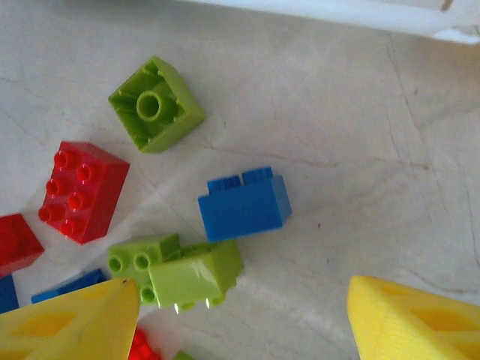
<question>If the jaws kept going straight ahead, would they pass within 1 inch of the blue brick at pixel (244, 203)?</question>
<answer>yes</answer>
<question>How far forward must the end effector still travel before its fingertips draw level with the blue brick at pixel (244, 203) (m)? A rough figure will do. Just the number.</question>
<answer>0.03</answer>
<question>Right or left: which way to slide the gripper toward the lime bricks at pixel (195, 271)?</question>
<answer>left</answer>
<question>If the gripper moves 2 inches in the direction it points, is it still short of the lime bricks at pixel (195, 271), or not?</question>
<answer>no</answer>
